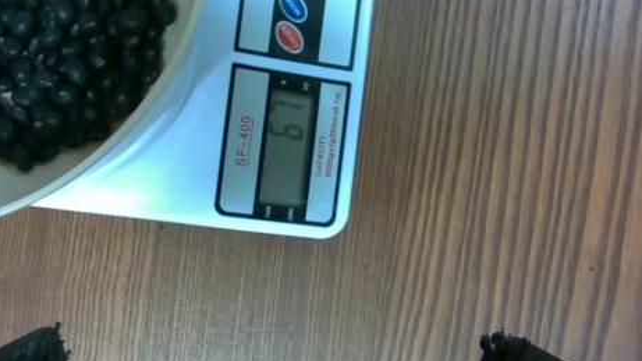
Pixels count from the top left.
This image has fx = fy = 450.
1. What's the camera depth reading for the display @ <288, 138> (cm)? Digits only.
20.5
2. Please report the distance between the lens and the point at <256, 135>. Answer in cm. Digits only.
20.2
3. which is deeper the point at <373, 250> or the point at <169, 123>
point at <373, 250>
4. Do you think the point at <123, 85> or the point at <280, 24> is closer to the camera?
point at <123, 85>
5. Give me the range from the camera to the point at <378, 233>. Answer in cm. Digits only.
22.7
